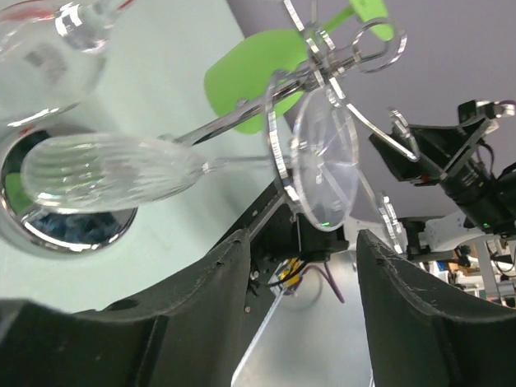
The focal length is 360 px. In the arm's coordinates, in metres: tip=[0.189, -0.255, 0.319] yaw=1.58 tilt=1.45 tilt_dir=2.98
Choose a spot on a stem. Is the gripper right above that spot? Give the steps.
Stem: at (337, 20)
Spot straight below the gripper: (3, 308)
Offset right in the image ≈ 0.060 m
Offset up in the image ≈ 0.209 m
Image right, in the arm's axes = (cos(yaw), sin(yaw)) = (cos(1.58), sin(1.58)) = (-0.009, 1.000)
Image up, in the arm's axes = (-sin(yaw), cos(yaw)) = (-1.000, -0.009)
Move = offset right × image right + offset up × image up = 0.060 × (-0.009, 1.000) + 0.209 × (-1.000, -0.009) = (-0.210, 0.058) m
Target = tip + move = (0.189, -0.255) + (-0.210, 0.058) = (-0.021, -0.197) m
Distance to move = √((-0.210)² + 0.058²) = 0.218 m
Lined up (within 0.02 m)? 0.218 ≥ 0.02, so no
